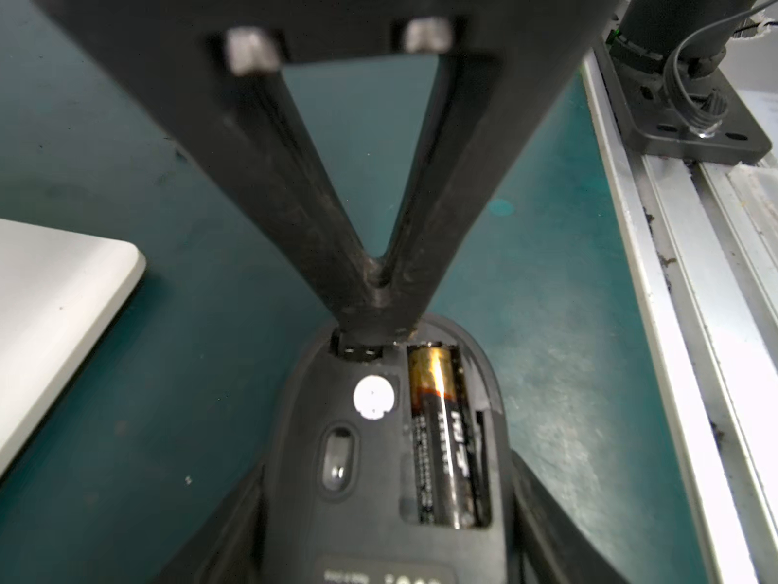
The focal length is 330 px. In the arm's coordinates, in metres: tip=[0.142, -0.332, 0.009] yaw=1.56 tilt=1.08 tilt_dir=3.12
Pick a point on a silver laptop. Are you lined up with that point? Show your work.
Silver laptop: pixel (29, 288)
Where the gripper would land if lowered vertically: (389, 468)
Error right in the image ≈ -0.136 m
Error up in the image ≈ 0.056 m
Image right, in the arm's axes = (cos(yaw), sin(yaw)) = (cos(1.56), sin(1.56)) = (0.011, 1.000)
Image up, in the arm's axes = (-sin(yaw), cos(yaw)) = (-1.000, 0.011)
Move = error right * image right + error up * image up = -0.136 * (0.011, 1.000) + 0.056 * (-1.000, 0.011) = (-0.057, -0.135) m
Goal = tip + move = (0.142, -0.332) + (-0.057, -0.135) = (0.085, -0.467) m
Distance to move = sqrt((-0.057)^2 + (-0.135)^2) = 0.147 m
Lined up (within 0.02 m)? 0.147 >= 0.02, so no
